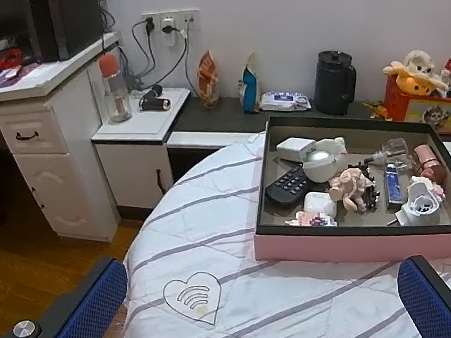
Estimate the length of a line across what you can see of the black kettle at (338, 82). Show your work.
Physical span ~ 15.1 cm
Edges: (315, 81), (355, 84)
Span in pixels = sqrt((355 - 315)**2 + (84 - 81)**2) = 40 px
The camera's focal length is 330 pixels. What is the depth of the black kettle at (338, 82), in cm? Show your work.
Distance from the camera = focal length * physical span / span in pixels = 330 * 15.1 / 40 = 124.6 cm
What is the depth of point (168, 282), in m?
0.34
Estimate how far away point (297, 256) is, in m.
0.36
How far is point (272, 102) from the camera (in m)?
1.27
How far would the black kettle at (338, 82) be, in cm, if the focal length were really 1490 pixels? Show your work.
Distance from the camera = focal length * physical span / span in pixels = 1490 * 15.1 / 40 = 562.5 cm
